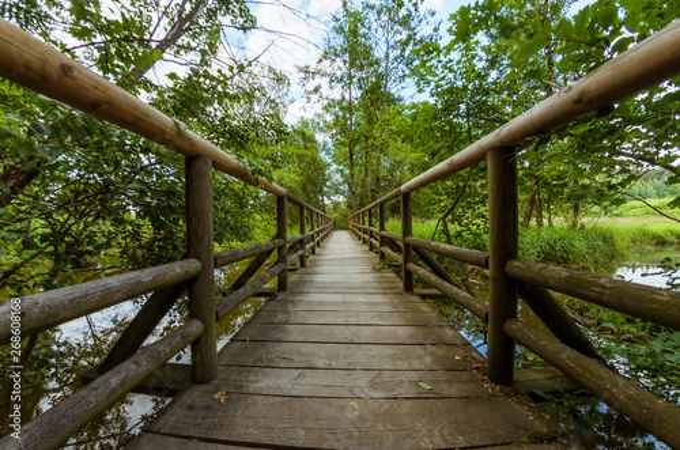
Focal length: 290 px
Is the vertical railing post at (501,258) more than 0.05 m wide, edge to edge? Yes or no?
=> yes
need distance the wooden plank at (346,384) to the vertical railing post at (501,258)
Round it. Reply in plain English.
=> Roughly 0.9 m.
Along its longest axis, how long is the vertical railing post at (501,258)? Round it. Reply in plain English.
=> I make the vertical railing post at (501,258) about 1.1 m.
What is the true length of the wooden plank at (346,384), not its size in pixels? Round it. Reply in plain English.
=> Estimated 1.3 m.
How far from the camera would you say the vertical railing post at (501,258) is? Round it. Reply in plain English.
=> Depth: 1.3 m.
